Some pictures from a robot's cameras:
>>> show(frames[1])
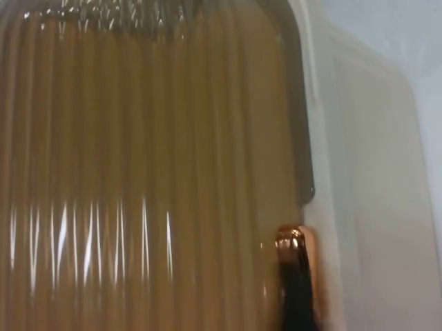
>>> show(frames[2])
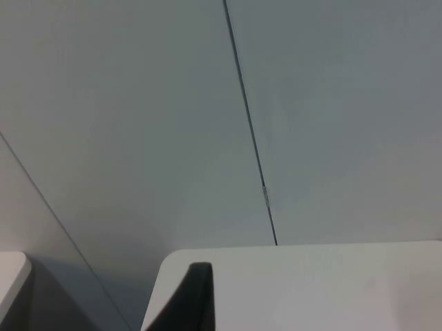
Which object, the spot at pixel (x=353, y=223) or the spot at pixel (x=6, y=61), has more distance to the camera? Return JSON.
{"estimate": "spot at pixel (x=353, y=223)"}
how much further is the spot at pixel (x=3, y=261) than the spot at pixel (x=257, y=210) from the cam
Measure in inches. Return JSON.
{"estimate_in": 6.4}
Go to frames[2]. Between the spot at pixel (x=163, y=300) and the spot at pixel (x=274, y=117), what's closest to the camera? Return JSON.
{"estimate": "spot at pixel (x=274, y=117)"}
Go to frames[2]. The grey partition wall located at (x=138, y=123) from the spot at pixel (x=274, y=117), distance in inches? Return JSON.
{"estimate_in": 7.7}
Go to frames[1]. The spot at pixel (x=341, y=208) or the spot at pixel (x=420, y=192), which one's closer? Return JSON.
{"estimate": "spot at pixel (x=341, y=208)"}
